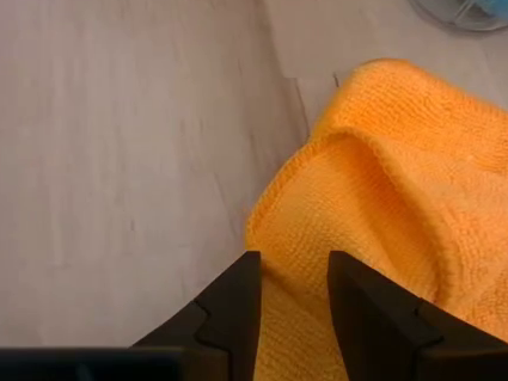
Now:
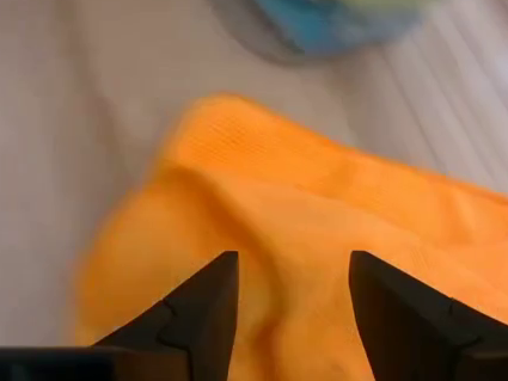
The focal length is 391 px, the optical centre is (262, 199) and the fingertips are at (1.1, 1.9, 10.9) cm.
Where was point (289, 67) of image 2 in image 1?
[473, 34]
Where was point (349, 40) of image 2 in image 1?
out of view
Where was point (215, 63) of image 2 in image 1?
[391, 34]
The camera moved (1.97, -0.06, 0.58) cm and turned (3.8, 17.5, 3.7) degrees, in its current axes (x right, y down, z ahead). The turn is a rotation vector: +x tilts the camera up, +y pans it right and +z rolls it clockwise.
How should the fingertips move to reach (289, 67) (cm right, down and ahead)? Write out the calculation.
Match in image 1: (473, 34)
Lens distortion: small
Without the rotation = (473, 34) rotated by (-3.8, -17.5, -3.7) degrees = (325, 70)
Parallax in x = 325 - 289 = 36 px
Pixels from centre = 325 - 262 = 63 px
Depth = (focal length · move right - pixels from centre · move ahead) / parallax = (391 · 1.97 - 63 · 0.58) / 36 = (770.27 - 36.54) / 36 = 733.73 / 36 = 20.4 cm
Right of the camera = (x - centre x) · depth / focal length = (289 - 262) · 20.4 / 391 = 1.4 cm
Down from the camera = (y - centre y) · depth / focal length = (67 - 199) · 20.4 / 391 = -6.9 cm
Offset = (right, down, depth) - fingertips = (1.4, -6.9, 20.4) - (1.1, 1.9, 10.9) = (0.3, -8.8, 9.5) cm
Between the fingers? no
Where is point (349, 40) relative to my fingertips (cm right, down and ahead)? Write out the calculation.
Match in image 1: out of view, so can't triangulate
Estimated depth ≈ 20.1 cm
Right of the camera = (x - centre x) · depth / focal length = (349 - 262) · 20.1 / 391 = 4.5 cm
Down from the camera = (y - centre y) · depth / focal length = (40 - 199) · 20.1 / 391 = -8.2 cm
Offset = (right, down, depth) - fingertips = (4.5, -8.2, 20.1) - (1.1, 1.9, 10.9) = (3.4, -10.1, 9.2) cm
Between the fingers? no
